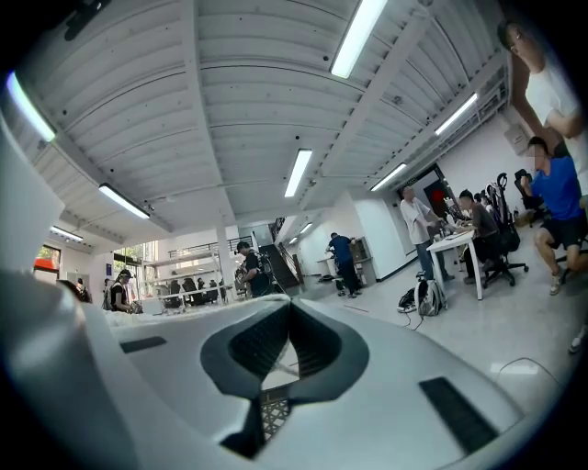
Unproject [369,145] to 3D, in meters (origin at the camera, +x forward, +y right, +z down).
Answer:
(2.348, 1.601, -1.794)

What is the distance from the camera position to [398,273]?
11.034 ft

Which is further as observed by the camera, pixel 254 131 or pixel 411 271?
pixel 411 271

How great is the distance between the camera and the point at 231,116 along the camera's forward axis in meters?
1.313

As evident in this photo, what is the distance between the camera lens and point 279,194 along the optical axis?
342.3cm

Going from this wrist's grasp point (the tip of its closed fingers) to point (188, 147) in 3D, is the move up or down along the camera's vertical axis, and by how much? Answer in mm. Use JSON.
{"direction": "up", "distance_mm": 1241}

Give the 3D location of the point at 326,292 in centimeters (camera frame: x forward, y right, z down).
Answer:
(384.4, 102.6, 178.1)

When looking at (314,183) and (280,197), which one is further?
(280,197)

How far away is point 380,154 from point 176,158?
402.4 centimetres

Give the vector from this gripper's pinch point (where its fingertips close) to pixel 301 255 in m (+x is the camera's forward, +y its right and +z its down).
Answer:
(6.296, 0.465, 1.037)

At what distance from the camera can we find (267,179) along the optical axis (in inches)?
107.23

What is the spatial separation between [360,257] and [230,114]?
4.315 metres

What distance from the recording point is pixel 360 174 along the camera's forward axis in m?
3.384

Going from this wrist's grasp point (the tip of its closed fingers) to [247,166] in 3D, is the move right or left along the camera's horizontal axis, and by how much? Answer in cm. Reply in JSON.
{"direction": "left", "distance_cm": 77.3}

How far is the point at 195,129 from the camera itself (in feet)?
4.231

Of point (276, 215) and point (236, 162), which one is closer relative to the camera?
point (236, 162)

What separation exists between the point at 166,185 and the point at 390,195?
21.228 ft

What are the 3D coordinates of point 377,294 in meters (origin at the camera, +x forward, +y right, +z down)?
(2.538, 1.820, 1.323)

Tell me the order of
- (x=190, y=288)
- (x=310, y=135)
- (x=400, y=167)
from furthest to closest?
(x=190, y=288), (x=400, y=167), (x=310, y=135)

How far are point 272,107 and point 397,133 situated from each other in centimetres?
253.4

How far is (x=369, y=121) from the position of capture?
177.2 cm

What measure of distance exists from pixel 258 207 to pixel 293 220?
1.320 m

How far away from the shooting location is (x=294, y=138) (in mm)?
1910

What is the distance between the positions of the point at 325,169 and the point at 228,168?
1878mm

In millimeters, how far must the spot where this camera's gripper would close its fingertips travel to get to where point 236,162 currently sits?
2487

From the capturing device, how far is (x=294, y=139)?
1.949 m

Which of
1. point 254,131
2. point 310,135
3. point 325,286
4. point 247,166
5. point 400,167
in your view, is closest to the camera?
point 254,131
